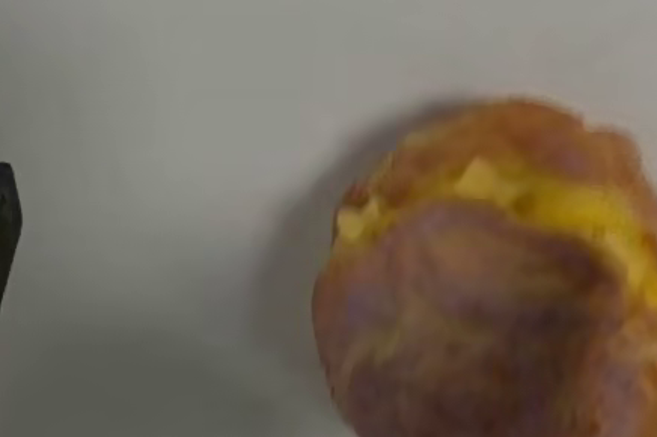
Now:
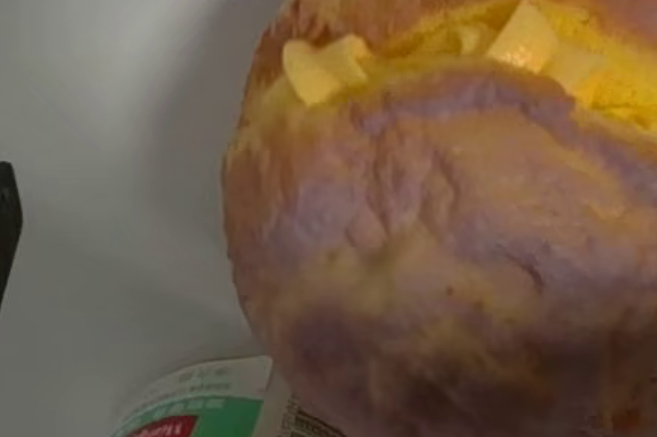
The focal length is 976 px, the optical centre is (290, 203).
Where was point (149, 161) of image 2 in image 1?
[259, 305]
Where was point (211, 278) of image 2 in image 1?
[306, 397]
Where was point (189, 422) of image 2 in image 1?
out of view
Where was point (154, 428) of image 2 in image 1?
out of view
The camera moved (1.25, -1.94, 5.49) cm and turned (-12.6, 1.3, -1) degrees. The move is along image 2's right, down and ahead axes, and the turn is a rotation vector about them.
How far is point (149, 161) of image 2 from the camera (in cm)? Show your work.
In image 1: (259, 305)
Lens distortion: small
Corrected for the turn = (259, 305) rotated by (12.6, -1.3, 1) degrees = (237, 89)
Shift in x = 237 - 149 = 88 px
Pixels from centre = 237 - 290 = -53 px
Depth = (focal length * move right - pixels from centre * move ahead) / shift = (976 * 1.25 - (-53) * 5.49) / 88 = (1220 - (-290.97)) / 88 = 1510.97 / 88 = 17.2 cm
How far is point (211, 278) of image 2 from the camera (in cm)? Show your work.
In image 1: (306, 397)
Lens distortion: small
Corrected for the turn = (306, 397) rotated by (12.6, -1.3, 1) degrees = (282, 180)
Shift in y = 180 - 278 = -98 px
Pixels from centre = 180 - 203 = -23 px
Depth = (focal length * move down - pixels from centre * move ahead) / shift = (976 * (-1.94) - (-23) * 5.49) / (-98) = (-1893.44 - (-126.27)) / (-98) = -1767.17 / (-98) = 18.0 cm
